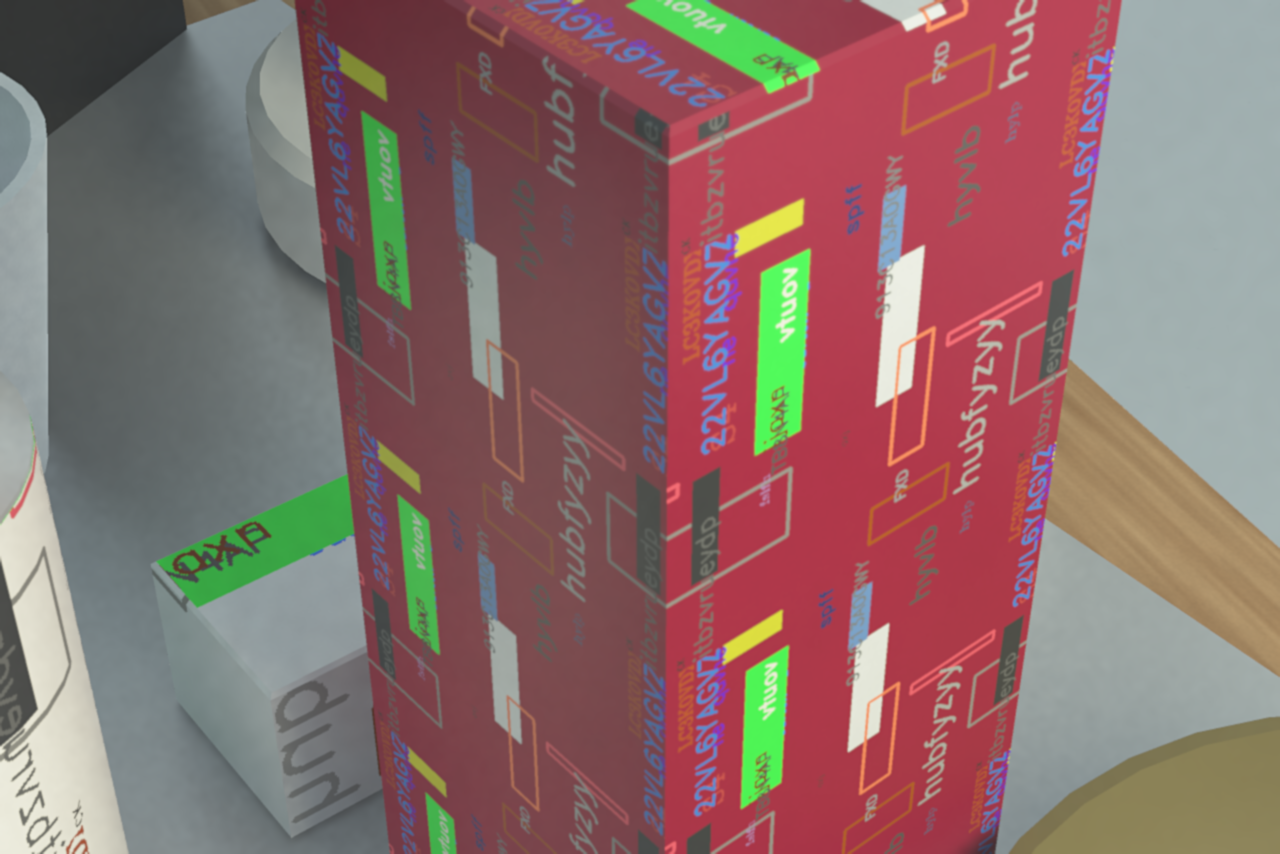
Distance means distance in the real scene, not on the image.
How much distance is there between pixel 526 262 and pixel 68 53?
1.232 feet

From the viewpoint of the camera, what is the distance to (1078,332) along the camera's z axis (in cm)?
204.9

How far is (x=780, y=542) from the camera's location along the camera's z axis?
27.0cm

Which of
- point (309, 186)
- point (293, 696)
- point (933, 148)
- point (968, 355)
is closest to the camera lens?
point (933, 148)

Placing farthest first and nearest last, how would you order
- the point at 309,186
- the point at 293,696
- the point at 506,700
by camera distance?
the point at 309,186, the point at 293,696, the point at 506,700

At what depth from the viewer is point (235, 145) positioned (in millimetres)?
589

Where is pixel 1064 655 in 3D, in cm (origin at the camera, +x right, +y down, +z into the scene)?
(8.4, 4.5, 43.8)

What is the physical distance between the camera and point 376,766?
1.330 ft

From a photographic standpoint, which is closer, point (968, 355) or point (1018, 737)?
point (968, 355)

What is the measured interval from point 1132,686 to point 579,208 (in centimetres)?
23.0

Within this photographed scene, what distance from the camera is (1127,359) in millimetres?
2017

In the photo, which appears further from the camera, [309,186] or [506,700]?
[309,186]

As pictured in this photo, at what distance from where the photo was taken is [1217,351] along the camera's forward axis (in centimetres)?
202.6

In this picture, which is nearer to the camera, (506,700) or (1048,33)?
(1048,33)

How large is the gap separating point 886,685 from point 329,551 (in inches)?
5.40

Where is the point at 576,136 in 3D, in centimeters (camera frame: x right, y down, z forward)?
(-0.7, -3.1, 23.3)

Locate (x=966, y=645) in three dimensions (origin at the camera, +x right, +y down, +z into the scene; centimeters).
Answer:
(4.7, 3.1, 31.6)

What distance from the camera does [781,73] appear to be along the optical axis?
0.228 metres

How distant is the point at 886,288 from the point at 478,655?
0.282ft

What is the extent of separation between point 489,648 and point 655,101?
0.343ft

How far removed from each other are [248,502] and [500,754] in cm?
17.4

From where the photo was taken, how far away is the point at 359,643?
38.8 centimetres

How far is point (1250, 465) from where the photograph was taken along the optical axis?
189.8 centimetres
